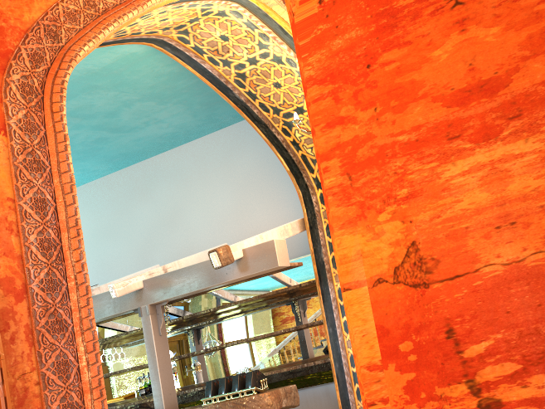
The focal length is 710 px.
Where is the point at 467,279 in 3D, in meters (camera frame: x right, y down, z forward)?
(0.52, 0.21, 1.88)

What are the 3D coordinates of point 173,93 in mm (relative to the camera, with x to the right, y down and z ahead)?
(-987, -1147, 7975)

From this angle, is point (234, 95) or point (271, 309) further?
point (271, 309)

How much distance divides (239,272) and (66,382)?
3223 millimetres

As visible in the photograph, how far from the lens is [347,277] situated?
2134 millimetres

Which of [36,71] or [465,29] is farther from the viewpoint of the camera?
[36,71]

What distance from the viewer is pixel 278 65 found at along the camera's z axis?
22.1 feet

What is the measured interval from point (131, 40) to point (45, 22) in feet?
6.71

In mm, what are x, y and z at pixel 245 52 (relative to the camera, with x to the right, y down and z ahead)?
(-240, -1346, 6666)

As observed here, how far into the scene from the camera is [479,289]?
186cm

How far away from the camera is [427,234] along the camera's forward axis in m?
1.97

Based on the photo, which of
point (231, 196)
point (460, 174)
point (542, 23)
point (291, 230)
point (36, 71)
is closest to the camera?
point (542, 23)

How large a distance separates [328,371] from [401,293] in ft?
20.5

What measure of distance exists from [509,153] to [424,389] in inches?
27.6

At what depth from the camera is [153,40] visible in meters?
6.57

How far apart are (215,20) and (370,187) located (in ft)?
14.9

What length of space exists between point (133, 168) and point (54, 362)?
258 inches

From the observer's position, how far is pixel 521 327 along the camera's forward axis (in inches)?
69.8

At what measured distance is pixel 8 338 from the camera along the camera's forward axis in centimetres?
372

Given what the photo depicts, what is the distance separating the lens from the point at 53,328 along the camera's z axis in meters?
3.87

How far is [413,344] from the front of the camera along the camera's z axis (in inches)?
77.7

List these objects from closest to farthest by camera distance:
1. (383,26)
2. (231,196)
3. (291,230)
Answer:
(383,26) → (291,230) → (231,196)
